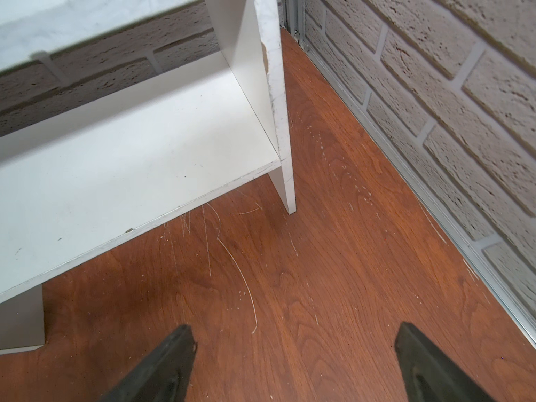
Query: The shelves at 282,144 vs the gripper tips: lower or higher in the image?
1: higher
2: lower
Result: 1
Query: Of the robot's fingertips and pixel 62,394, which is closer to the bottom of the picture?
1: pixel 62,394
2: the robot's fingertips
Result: 1
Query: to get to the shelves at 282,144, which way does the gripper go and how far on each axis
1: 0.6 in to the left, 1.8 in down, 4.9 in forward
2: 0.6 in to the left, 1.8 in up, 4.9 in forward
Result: 2
